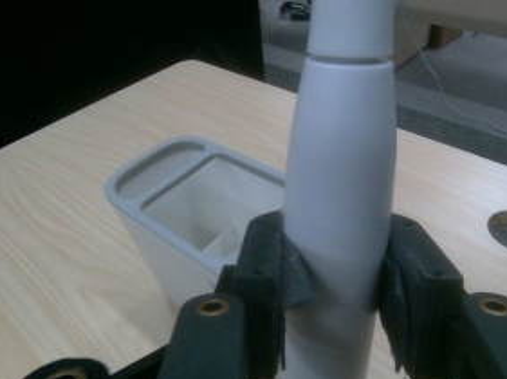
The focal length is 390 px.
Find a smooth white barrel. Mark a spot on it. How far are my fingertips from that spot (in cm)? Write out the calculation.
Where the fingertips would meet: at (324, 239), depth ≈ 11.2 cm
Smooth white barrel: at (340, 170), depth ≈ 7.9 cm
Ahead = object depth − fingertip depth = 7.9 − 11.2 = -3.3 cm
Right of the fingertips ≈ 0.1 cm
Down from the fingertips ≈ -1.6 cm
Total distance = √(ahead² + right² + down²) = √((-3.3)² + 0.1² + (-1.6)²) = 3.7 cm
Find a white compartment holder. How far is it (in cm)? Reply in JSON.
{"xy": [188, 194], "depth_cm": 26.9}
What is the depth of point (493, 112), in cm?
168.9
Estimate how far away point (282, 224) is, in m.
0.10
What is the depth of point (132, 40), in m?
1.06
